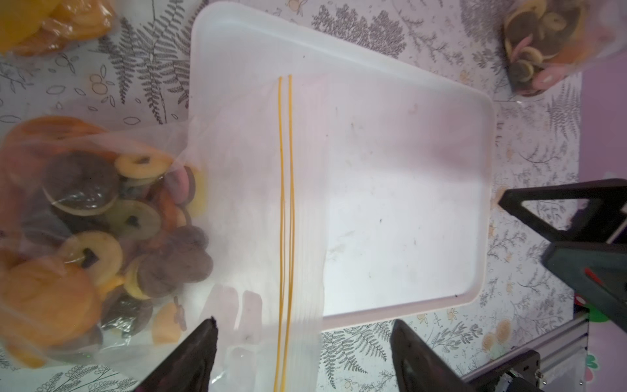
Relative to the end effector, the white tray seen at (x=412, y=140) falls on the right.
The gripper's vertical error to the white tray, expressed in its own frame, is 3.2 cm up.
The distance between the lens and the white tray is 26.2 cm.
